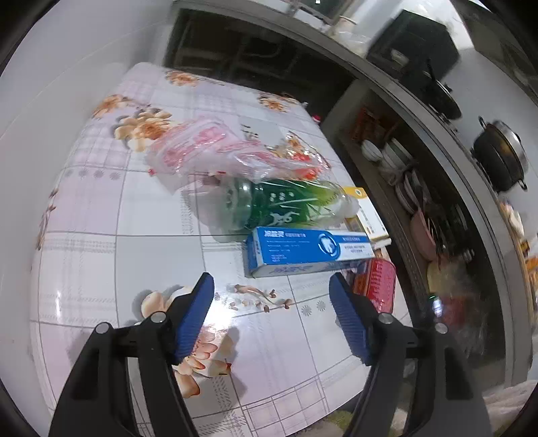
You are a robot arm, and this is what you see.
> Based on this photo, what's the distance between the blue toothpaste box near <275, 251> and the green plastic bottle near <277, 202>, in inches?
I'd say 2.1 in.
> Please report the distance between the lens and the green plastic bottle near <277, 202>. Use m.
Estimated at 0.223 m.
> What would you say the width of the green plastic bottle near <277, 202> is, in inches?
Just about 2.2 in.
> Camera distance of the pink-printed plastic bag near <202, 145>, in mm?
Approximately 226 mm.
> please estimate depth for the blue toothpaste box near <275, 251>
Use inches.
8.7 in or so.
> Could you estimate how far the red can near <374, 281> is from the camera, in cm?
Approximately 23.8 cm.
